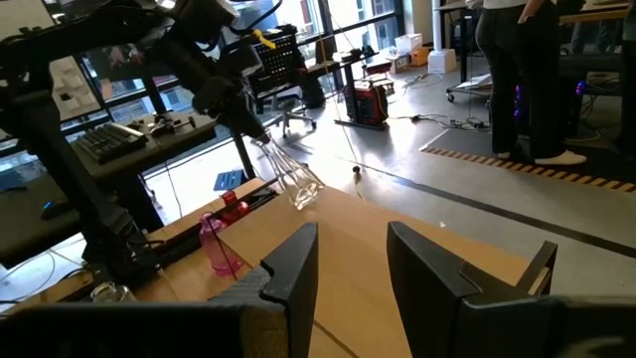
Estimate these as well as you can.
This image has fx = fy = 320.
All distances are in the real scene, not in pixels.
Give an estimate of the distance between the spot at pixel (x=157, y=186) and the spot at pixel (x=330, y=334). -> 3.252 m
Which is the more distant of the spot at pixel (x=157, y=186) and the spot at pixel (x=352, y=302)? -> the spot at pixel (x=157, y=186)
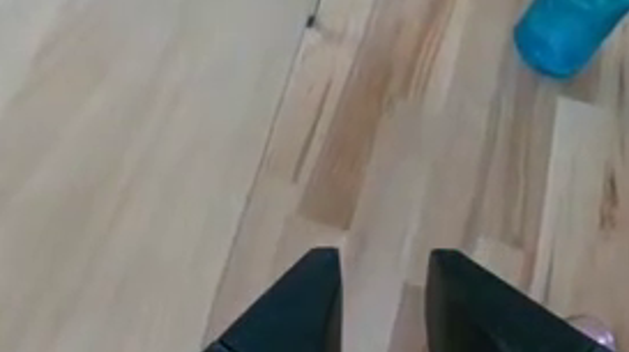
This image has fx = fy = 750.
Give an estimate of the distance between the spot at pixel (x=526, y=86) and the spot at pixel (x=614, y=302). -> 0.181 m
Which is the more distant of the spot at pixel (x=160, y=54) and the spot at pixel (x=623, y=65)? -> the spot at pixel (x=623, y=65)
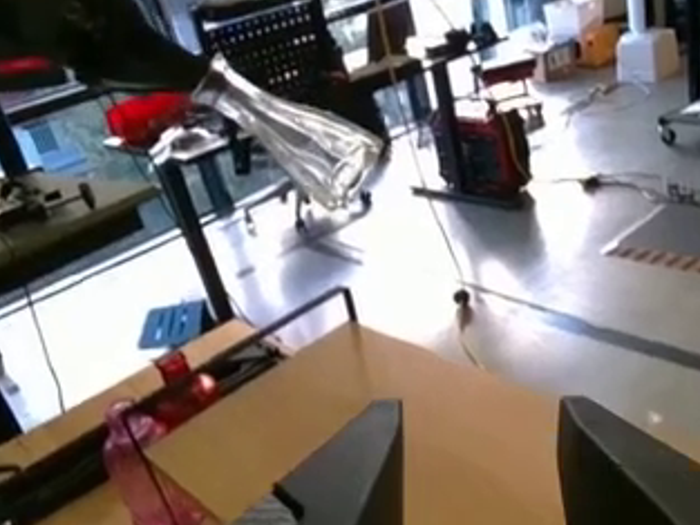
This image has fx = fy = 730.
Give an estimate of the distance between the spot at pixel (x=647, y=206) and the spot at pixel (x=171, y=278). -> 2.127 m
Which is the more distant of the spot at pixel (x=401, y=184) and the spot at pixel (x=560, y=325)? -> the spot at pixel (x=401, y=184)
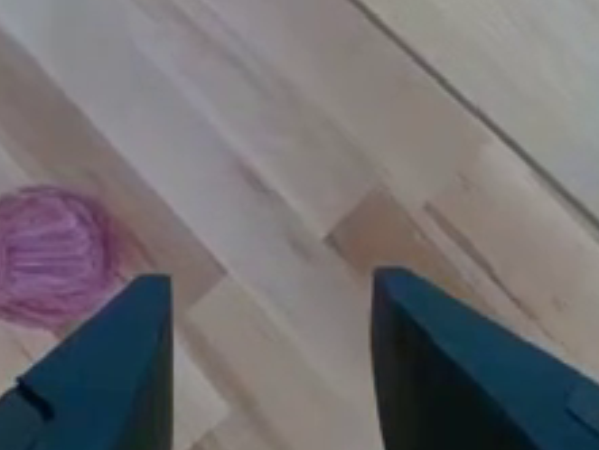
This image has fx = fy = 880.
Give an estimate of the distance between the spot at pixel (x=210, y=229) and the spot at pixel (x=9, y=77). -> 0.134 m
Which is the more distant of the spot at pixel (x=565, y=440) and the spot at pixel (x=25, y=1)? -> the spot at pixel (x=25, y=1)
